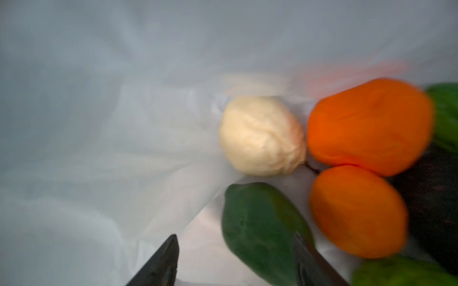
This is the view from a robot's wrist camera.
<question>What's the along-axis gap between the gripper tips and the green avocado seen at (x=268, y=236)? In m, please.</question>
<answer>~0.014 m</answer>
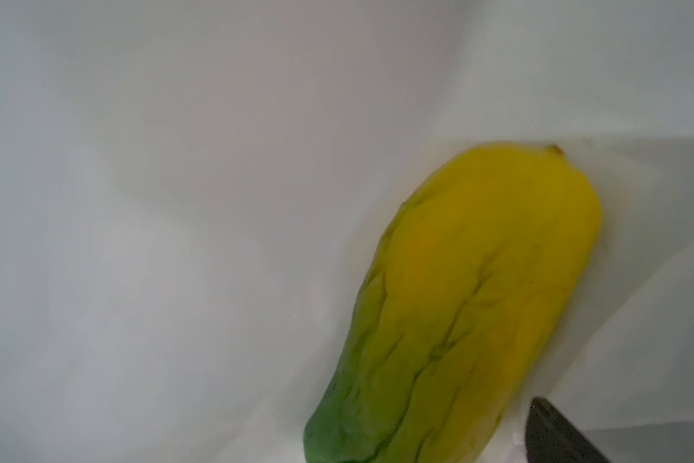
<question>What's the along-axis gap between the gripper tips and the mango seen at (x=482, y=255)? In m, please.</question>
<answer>~0.026 m</answer>
